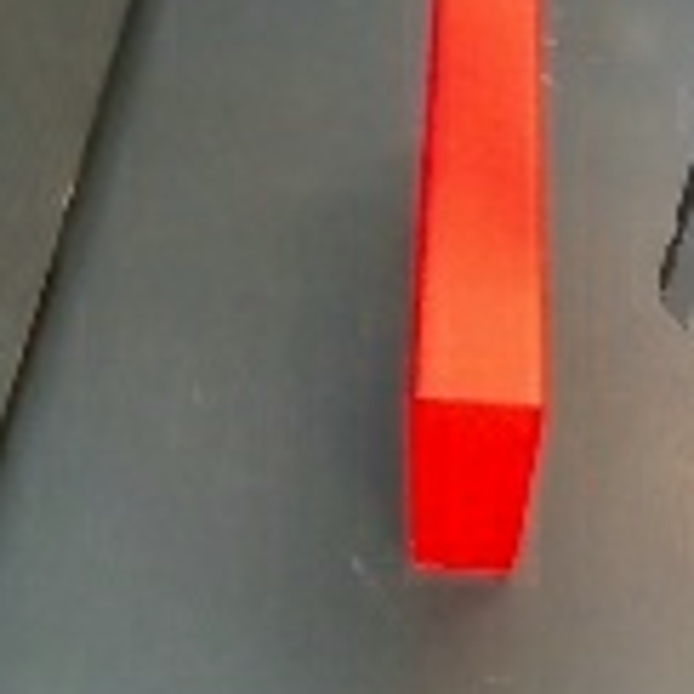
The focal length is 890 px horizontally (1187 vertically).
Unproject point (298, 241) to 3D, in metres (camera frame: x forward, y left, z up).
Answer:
(0.247, 0.013, 0.022)

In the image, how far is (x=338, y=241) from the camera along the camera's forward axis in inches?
9.69

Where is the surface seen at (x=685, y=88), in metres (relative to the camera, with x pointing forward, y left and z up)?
(0.261, -0.104, 0.059)

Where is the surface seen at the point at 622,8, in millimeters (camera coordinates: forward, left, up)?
(275, -89, 82)

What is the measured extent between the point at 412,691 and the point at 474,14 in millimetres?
111

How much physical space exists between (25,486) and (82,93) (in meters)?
0.09

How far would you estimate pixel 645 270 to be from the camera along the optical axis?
0.775 feet

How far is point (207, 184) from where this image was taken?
10.07 inches

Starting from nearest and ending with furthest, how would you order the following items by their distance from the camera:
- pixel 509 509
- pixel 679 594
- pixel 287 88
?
pixel 509 509, pixel 679 594, pixel 287 88

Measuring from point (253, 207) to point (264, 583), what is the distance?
8.1 cm

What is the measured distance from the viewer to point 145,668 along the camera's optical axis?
0.20m

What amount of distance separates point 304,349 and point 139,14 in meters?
0.11

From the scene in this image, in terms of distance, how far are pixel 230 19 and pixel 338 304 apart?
89 millimetres

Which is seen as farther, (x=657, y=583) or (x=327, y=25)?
(x=327, y=25)

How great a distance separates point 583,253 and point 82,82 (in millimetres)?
146

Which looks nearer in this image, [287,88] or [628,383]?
[628,383]

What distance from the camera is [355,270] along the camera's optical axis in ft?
0.80

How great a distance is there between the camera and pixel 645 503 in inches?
8.31

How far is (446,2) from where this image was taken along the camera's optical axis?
7.53 inches

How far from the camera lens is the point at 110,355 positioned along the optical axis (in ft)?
0.78

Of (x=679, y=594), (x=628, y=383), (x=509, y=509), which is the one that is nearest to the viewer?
(x=509, y=509)

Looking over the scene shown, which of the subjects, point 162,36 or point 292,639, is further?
point 162,36

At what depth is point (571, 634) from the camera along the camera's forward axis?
0.659 ft
